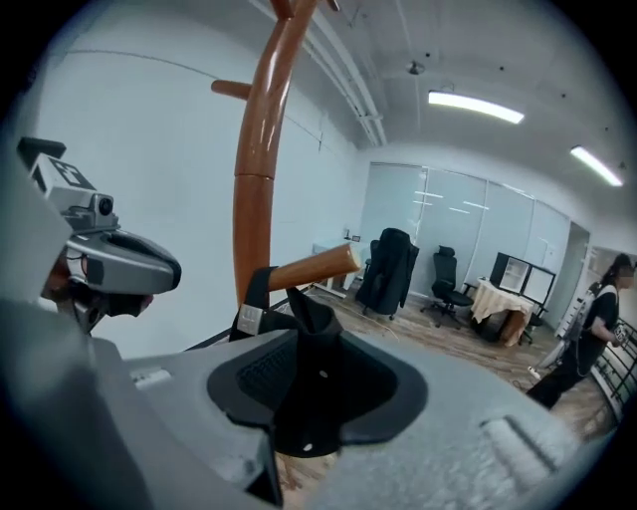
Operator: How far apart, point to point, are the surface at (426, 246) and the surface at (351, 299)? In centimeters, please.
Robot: 163.2
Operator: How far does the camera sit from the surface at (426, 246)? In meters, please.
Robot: 2.361
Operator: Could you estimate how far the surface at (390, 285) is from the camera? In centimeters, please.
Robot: 157.9
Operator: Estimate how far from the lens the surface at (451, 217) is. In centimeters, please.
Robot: 205.6
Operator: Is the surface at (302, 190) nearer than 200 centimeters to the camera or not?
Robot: yes
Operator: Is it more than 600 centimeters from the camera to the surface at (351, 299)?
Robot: no
